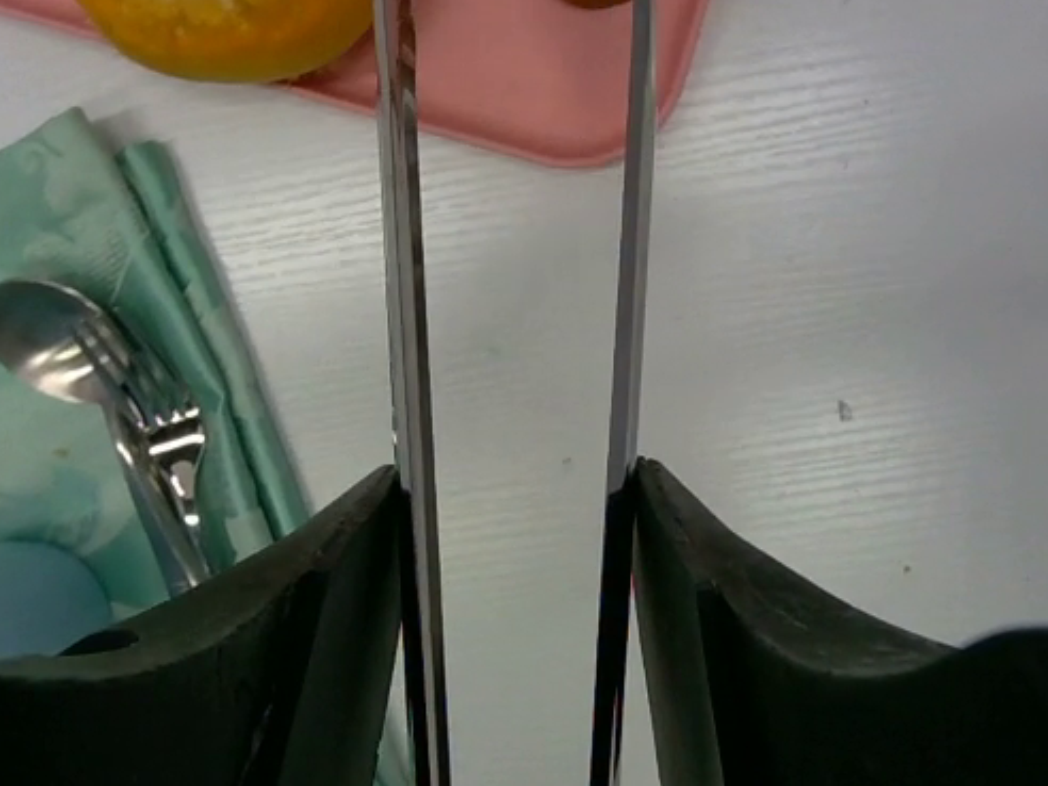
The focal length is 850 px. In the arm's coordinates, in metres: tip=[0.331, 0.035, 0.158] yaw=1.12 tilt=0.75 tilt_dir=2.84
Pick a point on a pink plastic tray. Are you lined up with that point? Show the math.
Pink plastic tray: pixel (518, 69)
Going straight down, the gripper lands at: (590, 374)
Error right in the picture ≈ -0.021 m
Error up in the picture ≈ 0.096 m
Picture right, in the arm's axes = (cos(yaw), sin(yaw)) = (cos(1.12), sin(1.12)) = (0.436, 0.900)
Picture up, in the arm's axes = (-sin(yaw), cos(yaw)) = (-0.900, 0.436)
Move = error right · picture right + error up · picture up = -0.021 · (0.436, 0.900) + 0.096 · (-0.900, 0.436) = (-0.096, 0.023) m
New position = tip + move = (0.331, 0.035) + (-0.096, 0.023) = (0.235, 0.058) m
Distance to move = √((-0.096)² + 0.023²) = 0.099 m
Lined up (within 0.02 m)? 0.099 ≥ 0.02, so no
